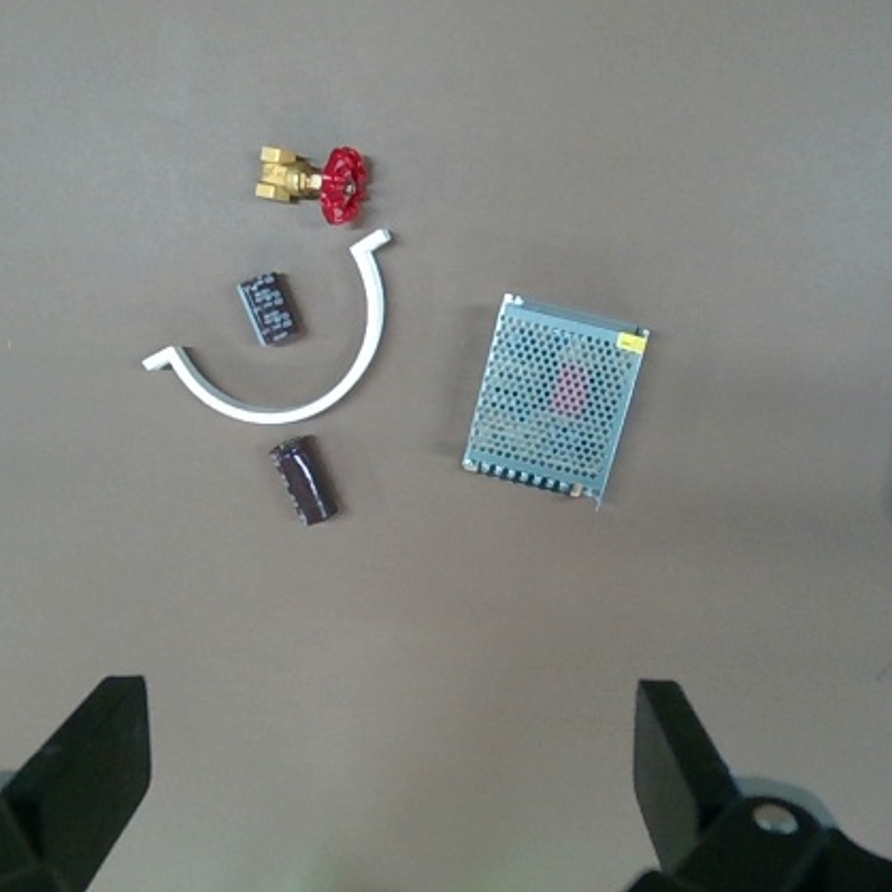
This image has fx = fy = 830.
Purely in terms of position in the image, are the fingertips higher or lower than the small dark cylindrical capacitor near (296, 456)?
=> In the image, the fingertips appear lower than the small dark cylindrical capacitor near (296, 456).
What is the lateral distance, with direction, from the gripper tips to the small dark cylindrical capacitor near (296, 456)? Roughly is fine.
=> I'd say 4 in left.
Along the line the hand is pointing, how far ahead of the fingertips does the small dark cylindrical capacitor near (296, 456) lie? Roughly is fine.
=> Approx. 17 in.
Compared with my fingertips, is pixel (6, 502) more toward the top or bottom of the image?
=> Pixel (6, 502) is nearer the top of the image than the fingertips.
